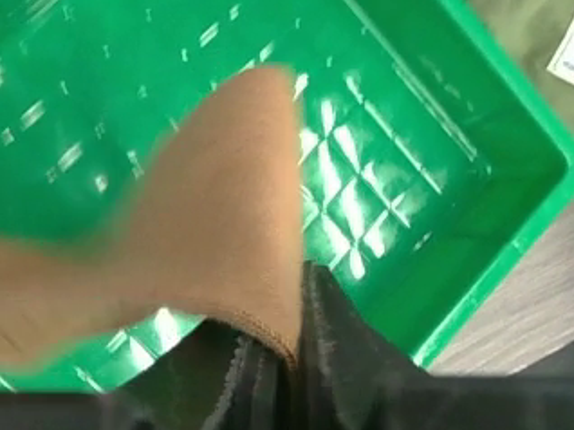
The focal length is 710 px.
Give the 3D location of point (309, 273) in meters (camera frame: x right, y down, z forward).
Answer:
(0.004, 0.011, 0.133)

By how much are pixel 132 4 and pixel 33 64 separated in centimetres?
5.4

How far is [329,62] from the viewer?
366 mm

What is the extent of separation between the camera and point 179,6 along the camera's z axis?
344mm

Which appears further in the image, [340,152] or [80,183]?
[340,152]

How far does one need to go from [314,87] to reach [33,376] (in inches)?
7.59

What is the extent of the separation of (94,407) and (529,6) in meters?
0.371

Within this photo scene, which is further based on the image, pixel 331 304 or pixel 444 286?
pixel 444 286

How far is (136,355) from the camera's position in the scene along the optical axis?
1.110 feet

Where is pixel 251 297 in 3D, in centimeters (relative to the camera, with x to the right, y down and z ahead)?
(-0.6, 1.3, 11.4)

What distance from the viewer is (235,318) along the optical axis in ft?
0.345

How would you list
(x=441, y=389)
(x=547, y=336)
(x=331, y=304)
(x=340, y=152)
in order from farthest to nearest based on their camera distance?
(x=547, y=336) > (x=340, y=152) > (x=331, y=304) > (x=441, y=389)

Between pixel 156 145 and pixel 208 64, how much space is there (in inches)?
1.89

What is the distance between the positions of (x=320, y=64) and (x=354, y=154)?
0.164 ft

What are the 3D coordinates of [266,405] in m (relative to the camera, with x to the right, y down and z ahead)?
(-0.002, 0.023, 0.087)

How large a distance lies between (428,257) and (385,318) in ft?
0.140

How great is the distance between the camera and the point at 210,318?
0.353ft

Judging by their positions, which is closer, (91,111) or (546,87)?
(91,111)

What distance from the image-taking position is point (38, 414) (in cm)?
3.4

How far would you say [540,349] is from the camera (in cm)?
40.9

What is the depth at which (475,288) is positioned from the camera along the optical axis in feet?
1.066

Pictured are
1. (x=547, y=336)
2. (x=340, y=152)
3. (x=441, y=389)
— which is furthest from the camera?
(x=547, y=336)

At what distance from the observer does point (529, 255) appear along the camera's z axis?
0.406 m
